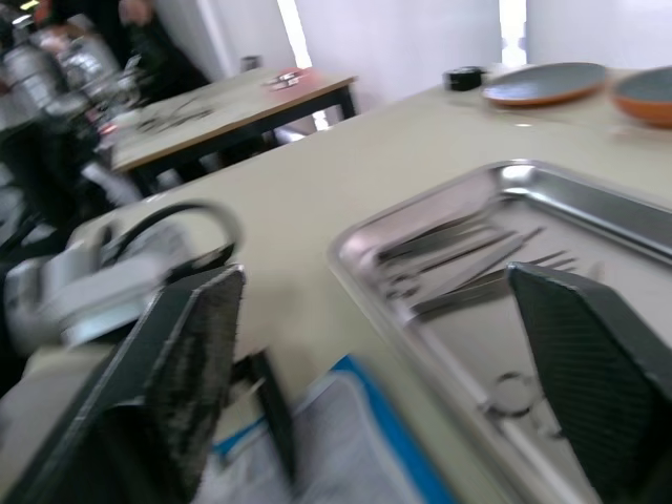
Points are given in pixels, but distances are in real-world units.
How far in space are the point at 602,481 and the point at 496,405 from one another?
0.442 feet

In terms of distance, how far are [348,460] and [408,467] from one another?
29mm

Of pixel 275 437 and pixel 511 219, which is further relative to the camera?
pixel 511 219

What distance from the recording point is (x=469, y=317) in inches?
9.85

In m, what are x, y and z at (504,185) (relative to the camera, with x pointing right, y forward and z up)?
(0.145, 0.346, 0.054)

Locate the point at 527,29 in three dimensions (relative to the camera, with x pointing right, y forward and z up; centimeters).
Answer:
(40.3, 84.3, 45.3)

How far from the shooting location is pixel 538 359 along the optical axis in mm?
88

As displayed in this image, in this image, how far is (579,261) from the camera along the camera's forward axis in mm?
263

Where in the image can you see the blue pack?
(389, 447)

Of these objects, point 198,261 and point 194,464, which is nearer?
point 194,464

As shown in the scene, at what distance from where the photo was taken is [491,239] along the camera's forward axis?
0.308 metres

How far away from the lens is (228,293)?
0.088 metres

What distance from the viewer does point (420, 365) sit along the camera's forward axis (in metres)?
0.219

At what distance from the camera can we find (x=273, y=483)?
0.642ft

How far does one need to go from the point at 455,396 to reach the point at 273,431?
91 mm

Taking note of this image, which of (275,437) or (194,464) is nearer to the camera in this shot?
(194,464)

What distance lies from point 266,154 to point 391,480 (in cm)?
58.1

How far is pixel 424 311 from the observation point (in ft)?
0.862
